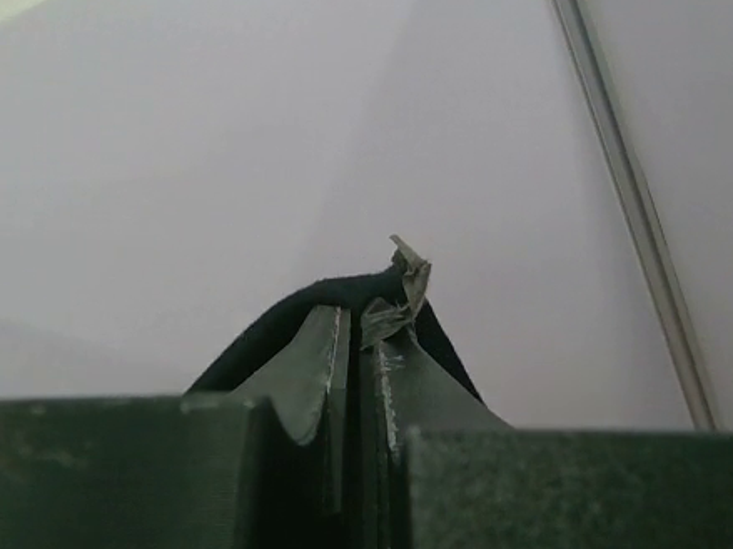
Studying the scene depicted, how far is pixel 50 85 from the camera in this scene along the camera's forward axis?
778mm

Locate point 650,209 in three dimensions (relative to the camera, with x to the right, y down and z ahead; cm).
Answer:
(34.5, -8.0, 78.8)

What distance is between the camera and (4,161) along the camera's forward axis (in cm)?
80.7

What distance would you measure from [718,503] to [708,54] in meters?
0.584

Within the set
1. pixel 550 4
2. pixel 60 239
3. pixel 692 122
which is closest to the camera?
pixel 692 122

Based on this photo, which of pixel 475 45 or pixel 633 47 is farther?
pixel 475 45

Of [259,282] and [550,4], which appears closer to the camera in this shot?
[550,4]

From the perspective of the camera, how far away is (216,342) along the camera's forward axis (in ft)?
2.868

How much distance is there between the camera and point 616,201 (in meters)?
0.812

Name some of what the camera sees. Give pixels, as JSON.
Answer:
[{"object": "small pale scrap", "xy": [409, 269]}]

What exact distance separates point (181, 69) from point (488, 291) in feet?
1.548

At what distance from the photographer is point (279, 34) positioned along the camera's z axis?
2.484 feet

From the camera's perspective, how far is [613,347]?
2.866 ft

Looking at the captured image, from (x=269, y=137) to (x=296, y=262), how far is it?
0.162 m

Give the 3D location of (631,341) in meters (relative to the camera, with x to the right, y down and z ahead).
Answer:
(0.352, 0.088, 0.871)

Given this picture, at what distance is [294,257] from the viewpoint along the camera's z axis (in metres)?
0.838

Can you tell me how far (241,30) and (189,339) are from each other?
40.1 cm

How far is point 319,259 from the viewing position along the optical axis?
0.838m
